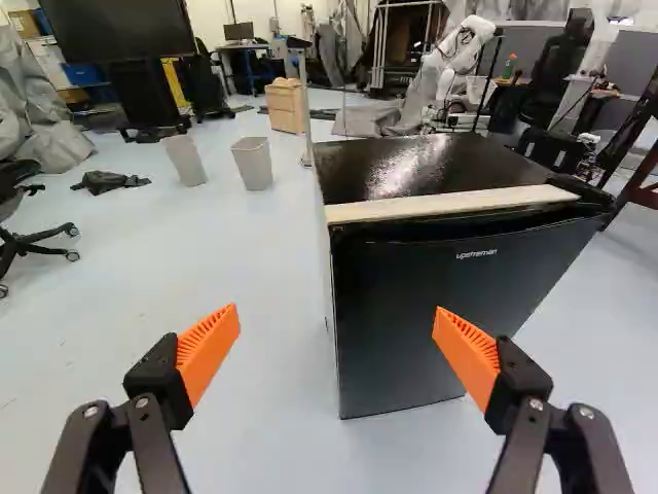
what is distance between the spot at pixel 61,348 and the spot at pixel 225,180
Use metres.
1.73 metres
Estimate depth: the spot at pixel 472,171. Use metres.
0.49 metres
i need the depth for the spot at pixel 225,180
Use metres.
2.34 metres
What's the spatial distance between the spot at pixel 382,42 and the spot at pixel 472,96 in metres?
3.32 metres
